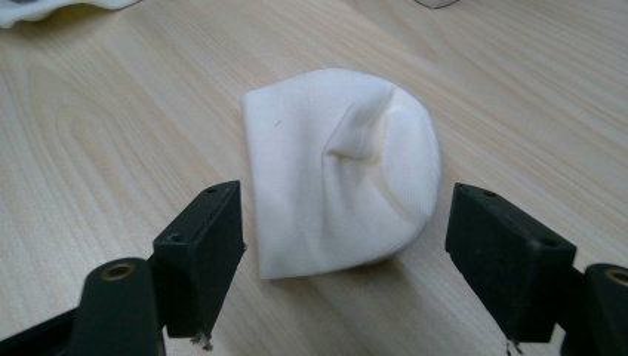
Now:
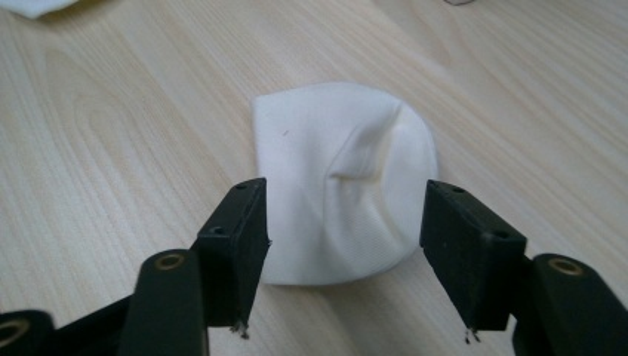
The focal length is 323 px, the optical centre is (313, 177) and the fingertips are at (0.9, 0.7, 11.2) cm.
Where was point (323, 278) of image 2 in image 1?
[328, 264]
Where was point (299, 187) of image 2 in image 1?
[295, 174]
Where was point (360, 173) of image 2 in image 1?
[358, 152]
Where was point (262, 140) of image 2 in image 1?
[253, 132]
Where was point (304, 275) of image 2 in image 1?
[307, 263]
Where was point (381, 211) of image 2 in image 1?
[383, 191]
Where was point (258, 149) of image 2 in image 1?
[249, 142]
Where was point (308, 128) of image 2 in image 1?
[300, 115]
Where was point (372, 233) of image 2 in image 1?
[376, 213]
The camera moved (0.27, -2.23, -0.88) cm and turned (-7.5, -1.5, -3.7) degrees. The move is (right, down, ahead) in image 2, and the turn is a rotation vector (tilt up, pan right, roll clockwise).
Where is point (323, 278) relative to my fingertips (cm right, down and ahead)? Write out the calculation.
Match in image 1: (328, 264)
Lens distortion: small
With the camera's turn undone = (328, 264) rotated by (7.5, 1.5, 3.7) degrees = (332, 221)
Disparity in y = 221 - 278 = -57 px
Pixels from centre = 221 - 177 = 44 px
Depth = (focal length · move down - pixels from centre · move ahead) / disparity = (323 · (-2.23) - 44 · (-0.88)) / (-57) = (-720.29 - (-38.72)) / (-57) = -681.57 / (-57) = 12.0 cm
Right of the camera = (x - centre x) · depth / focal length = (323 - 313) · 12.0 / 323 = 0.4 cm
Down from the camera = (y - centre y) · depth / focal length = (278 - 177) · 12.0 / 323 = 3.8 cm
Offset = (right, down, depth) - fingertips = (0.4, 3.8, 12.0) - (0.9, 0.7, 11.2) = (-0.5, 3.1, 0.8) cm
Would the fingertips close on that exact spot? no
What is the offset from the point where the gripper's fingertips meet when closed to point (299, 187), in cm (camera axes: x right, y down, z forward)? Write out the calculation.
Match in image 1: (295, 174)
Lens distortion: small
With the camera's turn undone = (295, 174) rotated by (7.5, 1.5, 3.7) degrees = (305, 131)
Disparity in y = 131 - 187 = -56 px
Pixels from centre = 131 - 177 = -46 px
Depth = (focal length · move down - pixels from centre · move ahead) / disparity = (323 · (-2.23) - (-46) · (-0.88)) / (-56) = (-720.29 - 40.48) / (-56) = -760.77 / (-56) = 13.6 cm
Right of the camera = (x - centre x) · depth / focal length = (299 - 313) · 13.6 / 323 = -0.6 cm
Down from the camera = (y - centre y) · depth / focal length = (187 - 177) · 13.6 / 323 = 0.4 cm
Offset = (right, down, depth) - fingertips = (-0.6, 0.4, 13.6) - (0.9, 0.7, 11.2) = (-1.5, -0.3, 2.4) cm
Would the fingertips close on that exact spot? no
